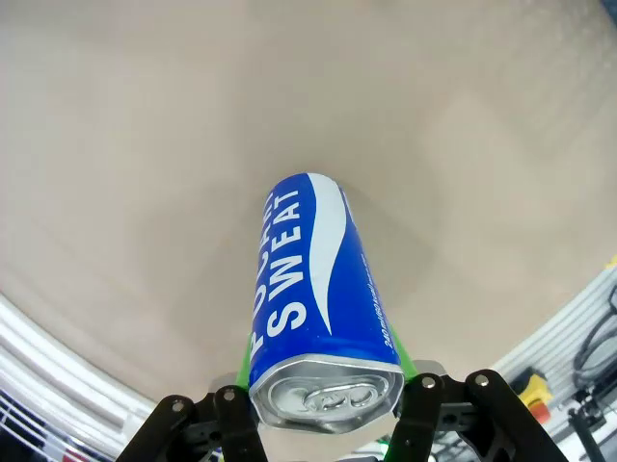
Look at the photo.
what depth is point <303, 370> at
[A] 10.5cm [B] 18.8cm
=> A
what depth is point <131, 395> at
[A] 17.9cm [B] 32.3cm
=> B
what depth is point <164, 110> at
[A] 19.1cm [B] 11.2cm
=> A
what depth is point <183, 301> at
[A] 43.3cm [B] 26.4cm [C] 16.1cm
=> B
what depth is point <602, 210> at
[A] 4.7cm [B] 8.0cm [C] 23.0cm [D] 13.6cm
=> C
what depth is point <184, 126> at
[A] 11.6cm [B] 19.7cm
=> B
